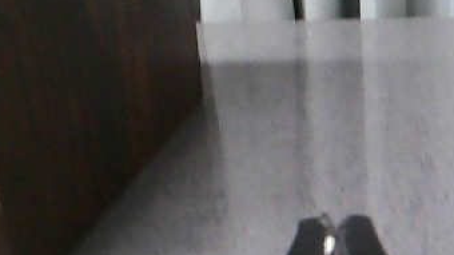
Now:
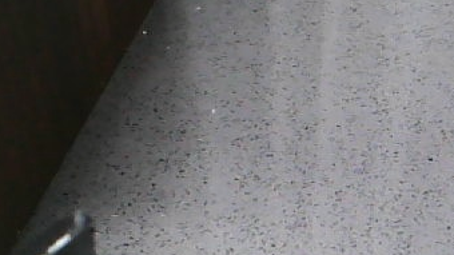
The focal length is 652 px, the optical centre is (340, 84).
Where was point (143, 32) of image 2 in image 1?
[185, 126]
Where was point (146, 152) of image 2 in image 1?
[182, 210]
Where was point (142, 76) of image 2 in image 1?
[180, 157]
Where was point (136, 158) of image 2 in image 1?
[172, 215]
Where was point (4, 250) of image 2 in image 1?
out of view
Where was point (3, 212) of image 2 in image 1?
[30, 239]
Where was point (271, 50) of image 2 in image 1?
[309, 132]
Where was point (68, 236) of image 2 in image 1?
on the gripper
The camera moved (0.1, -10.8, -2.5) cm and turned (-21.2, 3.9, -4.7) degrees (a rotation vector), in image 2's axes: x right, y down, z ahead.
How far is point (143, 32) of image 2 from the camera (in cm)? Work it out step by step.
Match in image 1: (185, 126)
Lens distortion: small
Without the rotation = (185, 126) rotated by (21.2, -3.9, 4.7) degrees = (135, -139)
Disparity in y = -139 - 32 = -171 px
Pixels from centre = -139 - 84 = -223 px
Depth = (focal length * move down - pixels from centre * move ahead) / disparity = (652 * (-10.8) - (-223) * (-2.5)) / (-171) = (-7041.6 - 557.5) / (-171) = -7599.1 / (-171) = 44.4 cm
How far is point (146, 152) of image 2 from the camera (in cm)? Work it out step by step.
Match in image 1: (182, 210)
Lens distortion: small
Without the rotation = (182, 210) rotated by (21.2, -3.9, 4.7) degrees = (134, -49)
Disparity in y = -49 - 152 = -201 px
Pixels from centre = -49 - 84 = -133 px
Depth = (focal length * move down - pixels from centre * move ahead) / disparity = (652 * (-10.8) - (-133) * (-2.5)) / (-201) = (-7041.6 - 332.5) / (-201) = -7374.1 / (-201) = 36.7 cm
